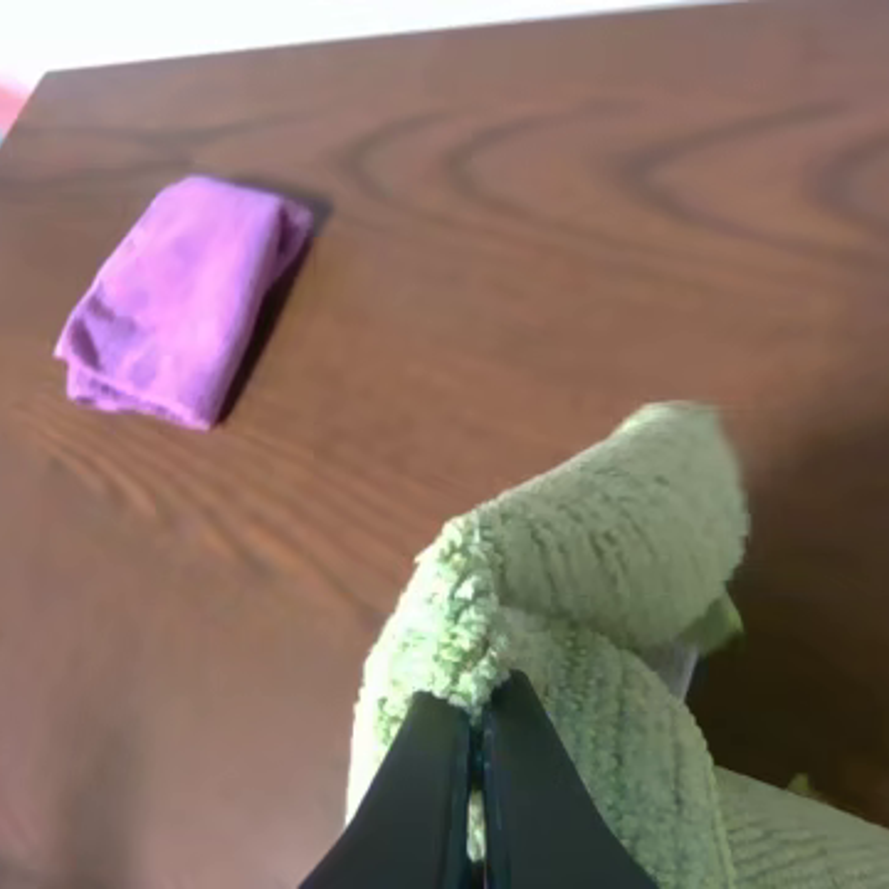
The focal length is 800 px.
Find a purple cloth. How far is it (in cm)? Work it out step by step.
Location: (156, 332)
Opposite edges: (122, 410), (232, 187)
Apparent size = sqrt((232 - 122)^2 + (410 - 187)^2) = 249 px
Actual size: about 15.0 cm
Depth = focal length * actual size / apparent size = 800 * 15.0 / 249 = 48.2 cm
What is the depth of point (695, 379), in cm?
32.5
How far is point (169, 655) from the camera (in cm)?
41.7
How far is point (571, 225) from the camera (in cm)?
38.8
